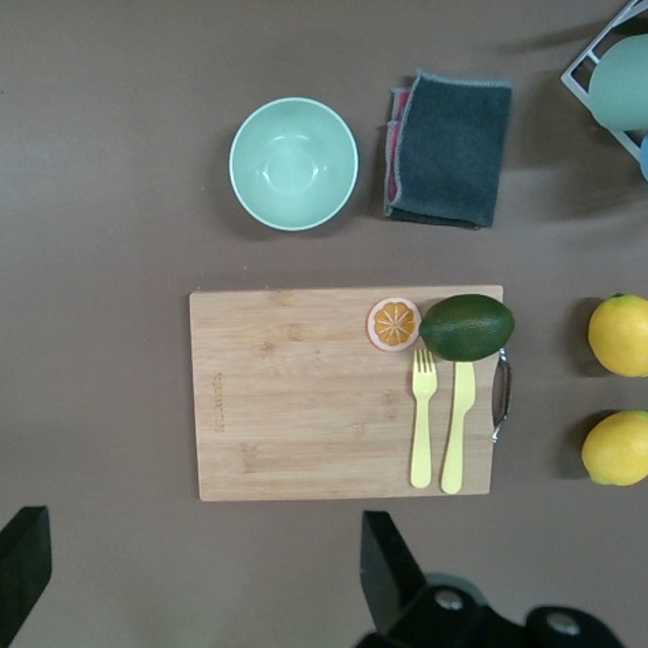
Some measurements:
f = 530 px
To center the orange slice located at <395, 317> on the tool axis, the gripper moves 17.1 cm right and 2.8 cm up.
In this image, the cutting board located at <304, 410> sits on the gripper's right.
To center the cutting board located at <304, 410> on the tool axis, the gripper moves 7.9 cm right and 7.5 cm down.
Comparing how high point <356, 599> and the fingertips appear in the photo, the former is lower.
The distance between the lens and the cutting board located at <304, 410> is 57.7 cm.
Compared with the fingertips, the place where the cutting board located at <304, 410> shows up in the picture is higher.
